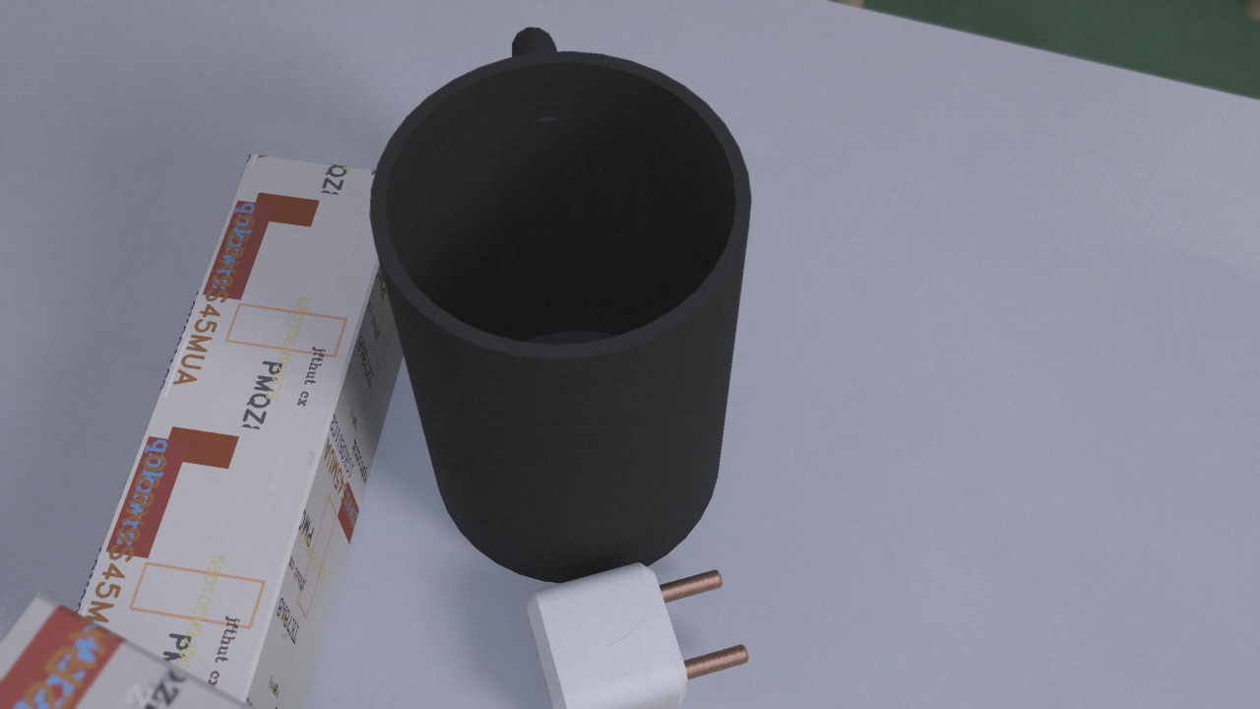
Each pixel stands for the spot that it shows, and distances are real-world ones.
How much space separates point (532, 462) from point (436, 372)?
29 millimetres

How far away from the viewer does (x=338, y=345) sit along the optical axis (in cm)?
33.2

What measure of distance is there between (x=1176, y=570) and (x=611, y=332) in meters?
0.15

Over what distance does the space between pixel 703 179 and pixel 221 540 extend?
5.02 inches

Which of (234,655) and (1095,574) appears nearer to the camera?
(234,655)

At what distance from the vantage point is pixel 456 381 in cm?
27.6

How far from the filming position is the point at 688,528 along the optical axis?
0.35m

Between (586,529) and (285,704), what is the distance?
0.08 metres

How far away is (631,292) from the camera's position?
360 millimetres

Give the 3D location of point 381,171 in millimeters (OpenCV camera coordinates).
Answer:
(-48, -35, 278)

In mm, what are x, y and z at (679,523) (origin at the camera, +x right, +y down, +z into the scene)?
(12, 40, 343)

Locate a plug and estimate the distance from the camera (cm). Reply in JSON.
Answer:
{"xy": [618, 640], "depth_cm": 31.9}

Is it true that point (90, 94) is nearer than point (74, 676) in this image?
No

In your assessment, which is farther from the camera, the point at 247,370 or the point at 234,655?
the point at 247,370

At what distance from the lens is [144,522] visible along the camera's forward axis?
309 mm

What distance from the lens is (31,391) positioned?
376mm

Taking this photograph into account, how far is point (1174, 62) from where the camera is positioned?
1.52 metres

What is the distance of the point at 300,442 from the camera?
31.9 cm
